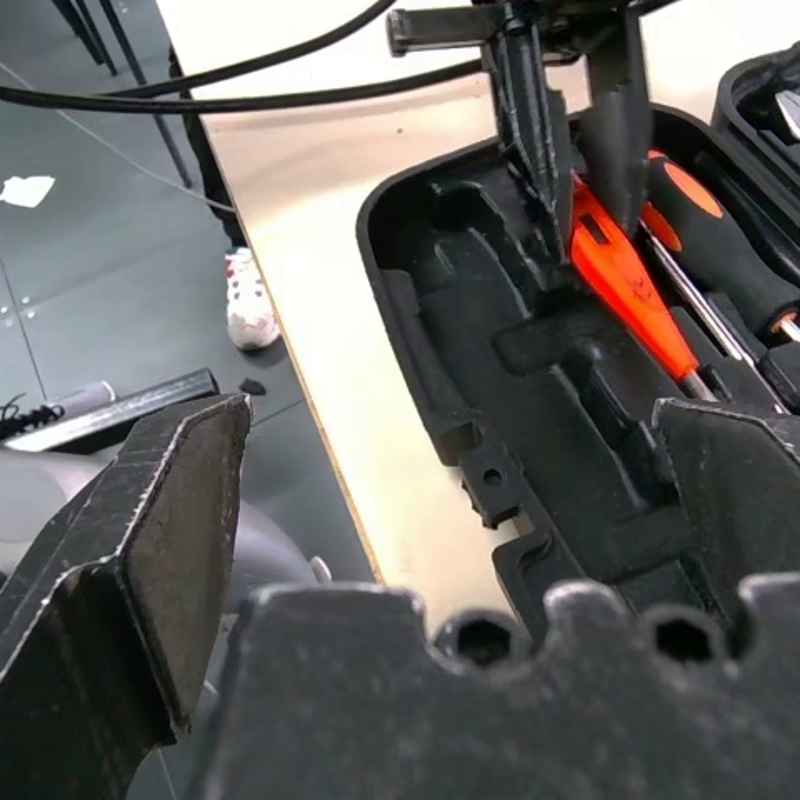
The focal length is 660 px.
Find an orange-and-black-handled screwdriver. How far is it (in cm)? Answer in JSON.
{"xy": [605, 257], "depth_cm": 21.0}
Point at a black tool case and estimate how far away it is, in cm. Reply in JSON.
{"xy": [654, 492], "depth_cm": 18.8}
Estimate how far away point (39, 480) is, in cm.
33.6
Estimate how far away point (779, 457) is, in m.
0.072
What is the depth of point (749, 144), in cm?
23.6
